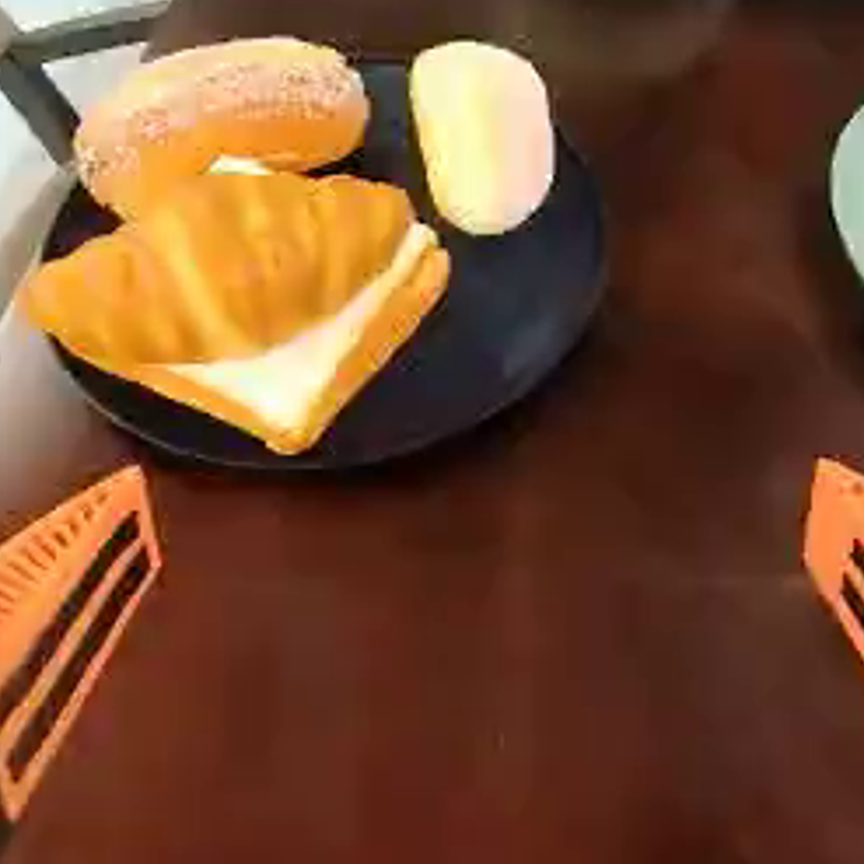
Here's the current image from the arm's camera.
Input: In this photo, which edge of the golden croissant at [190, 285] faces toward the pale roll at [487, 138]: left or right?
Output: Right.
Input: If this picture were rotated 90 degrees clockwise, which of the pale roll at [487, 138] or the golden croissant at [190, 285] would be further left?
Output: The golden croissant.
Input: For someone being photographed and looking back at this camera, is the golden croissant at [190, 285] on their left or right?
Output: Right.
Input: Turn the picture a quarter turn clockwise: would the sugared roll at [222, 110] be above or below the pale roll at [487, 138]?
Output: Above.
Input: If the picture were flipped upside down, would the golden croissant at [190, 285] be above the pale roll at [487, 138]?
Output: Yes.
